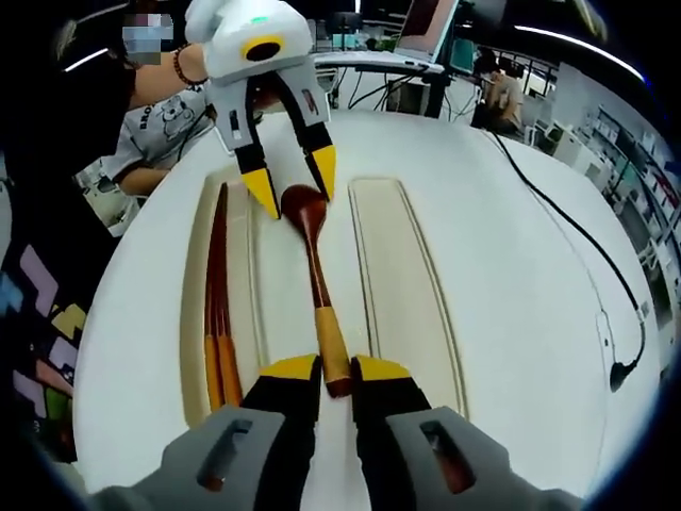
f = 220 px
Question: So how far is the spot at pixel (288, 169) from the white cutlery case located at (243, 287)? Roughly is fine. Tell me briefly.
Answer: Best guess: 15 centimeters.

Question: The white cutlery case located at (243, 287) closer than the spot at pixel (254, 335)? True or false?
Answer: False

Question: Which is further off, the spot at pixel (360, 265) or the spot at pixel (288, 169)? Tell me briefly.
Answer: The spot at pixel (288, 169) sits farther back.

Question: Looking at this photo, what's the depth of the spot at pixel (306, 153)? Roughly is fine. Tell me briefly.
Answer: 18 centimeters or so.

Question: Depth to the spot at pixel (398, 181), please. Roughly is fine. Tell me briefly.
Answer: About 22 centimeters from the camera.

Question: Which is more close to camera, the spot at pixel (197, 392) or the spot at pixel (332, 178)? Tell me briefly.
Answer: the spot at pixel (197, 392)

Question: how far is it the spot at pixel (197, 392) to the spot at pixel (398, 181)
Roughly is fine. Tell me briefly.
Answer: Best guess: 25 centimeters.

